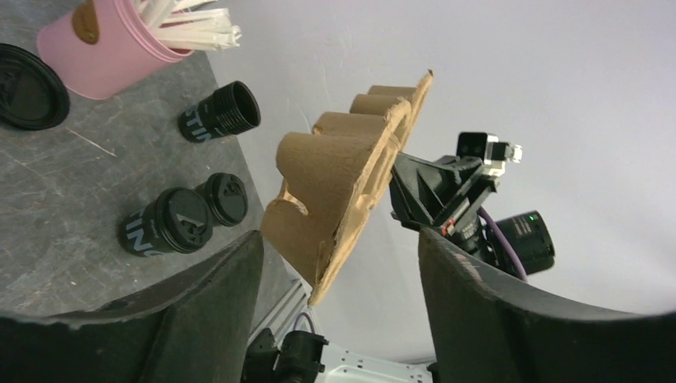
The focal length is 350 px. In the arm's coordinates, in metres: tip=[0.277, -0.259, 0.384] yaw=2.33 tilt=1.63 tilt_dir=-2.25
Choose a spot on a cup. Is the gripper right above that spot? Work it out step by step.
Cup: at (170, 227)
Where the gripper would land: (333, 237)
Error right in the picture ≈ 0.093 m (measured in the arm's xy plane; from this camera angle, the point appears left of the landing spot)
Error up in the picture ≈ 0.186 m
Picture right, in the arm's axes = (cos(yaw), sin(yaw)) = (cos(2.33), sin(2.33)) = (-0.688, 0.725)
Picture up, in the arm's axes = (-sin(yaw), cos(yaw)) = (-0.725, -0.688)
Move = error right · picture right + error up · picture up = 0.093 · (-0.688, 0.725) + 0.186 · (-0.725, -0.688) = (-0.199, -0.061) m
Target = tip + move = (0.277, -0.259) + (-0.199, -0.061) = (0.078, -0.320) m
Length of the move = √((-0.199)² + (-0.061)²) = 0.208 m
Lined up (within 0.02 m)? 0.208 ≥ 0.02, so no
